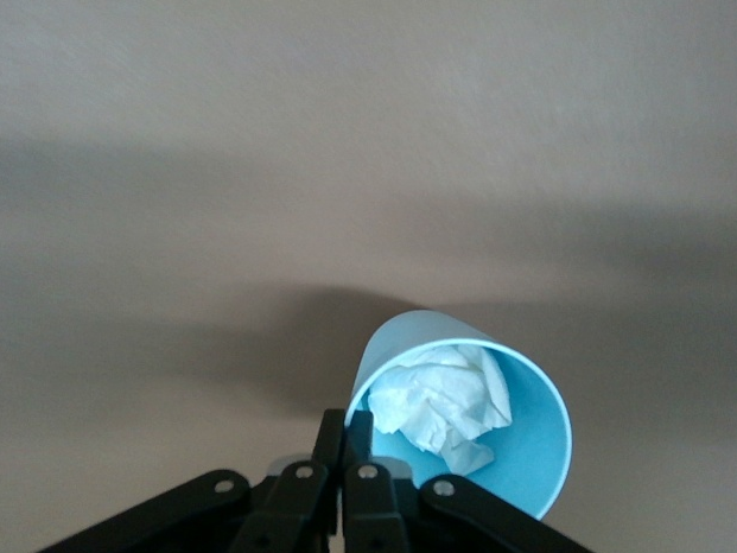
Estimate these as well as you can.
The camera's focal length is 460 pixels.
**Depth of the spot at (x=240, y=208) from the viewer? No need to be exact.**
0.21 m

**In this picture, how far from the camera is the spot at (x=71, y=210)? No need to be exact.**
0.21 m

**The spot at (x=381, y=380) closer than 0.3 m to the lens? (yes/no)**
Yes

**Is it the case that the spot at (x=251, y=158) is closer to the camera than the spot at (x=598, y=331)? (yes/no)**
Yes

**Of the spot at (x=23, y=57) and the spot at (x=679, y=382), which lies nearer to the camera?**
The spot at (x=23, y=57)

